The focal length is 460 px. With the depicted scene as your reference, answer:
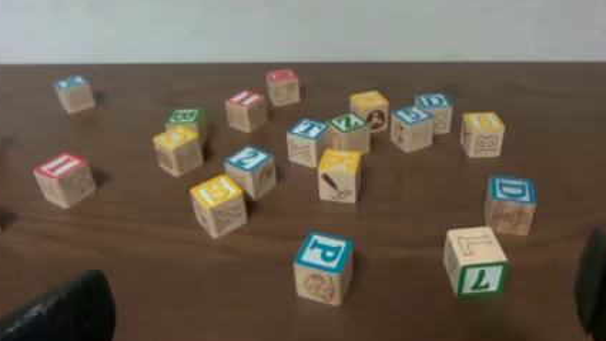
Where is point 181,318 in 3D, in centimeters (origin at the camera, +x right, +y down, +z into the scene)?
(-7.5, 9.2, 30.2)

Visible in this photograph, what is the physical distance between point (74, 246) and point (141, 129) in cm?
17.0

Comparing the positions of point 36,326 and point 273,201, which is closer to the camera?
point 36,326

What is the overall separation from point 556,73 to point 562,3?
3.38 inches

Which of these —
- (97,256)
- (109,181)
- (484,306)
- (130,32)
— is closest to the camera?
(484,306)

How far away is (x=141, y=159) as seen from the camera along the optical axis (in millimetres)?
453

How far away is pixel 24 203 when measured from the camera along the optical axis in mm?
410

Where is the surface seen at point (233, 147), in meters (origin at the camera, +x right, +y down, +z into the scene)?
(-0.067, -0.023, 0.458)

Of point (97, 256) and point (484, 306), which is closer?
point (484, 306)

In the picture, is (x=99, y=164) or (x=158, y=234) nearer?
(x=158, y=234)

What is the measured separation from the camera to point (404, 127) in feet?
1.372

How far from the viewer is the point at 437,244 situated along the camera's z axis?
13.15 inches

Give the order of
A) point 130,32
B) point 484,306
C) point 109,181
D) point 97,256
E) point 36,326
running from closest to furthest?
point 36,326 → point 484,306 → point 97,256 → point 109,181 → point 130,32

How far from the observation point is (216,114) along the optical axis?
51.6cm

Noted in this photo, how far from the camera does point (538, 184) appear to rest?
379mm

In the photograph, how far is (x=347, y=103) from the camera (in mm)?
516

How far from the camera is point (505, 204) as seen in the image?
321 millimetres

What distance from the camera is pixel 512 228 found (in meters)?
0.332

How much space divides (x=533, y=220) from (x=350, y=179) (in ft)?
0.476

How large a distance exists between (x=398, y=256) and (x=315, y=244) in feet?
0.218

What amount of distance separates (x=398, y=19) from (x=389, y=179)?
265mm

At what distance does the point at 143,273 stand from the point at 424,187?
227 mm

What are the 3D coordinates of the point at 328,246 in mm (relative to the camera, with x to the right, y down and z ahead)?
(17, 48, 299)
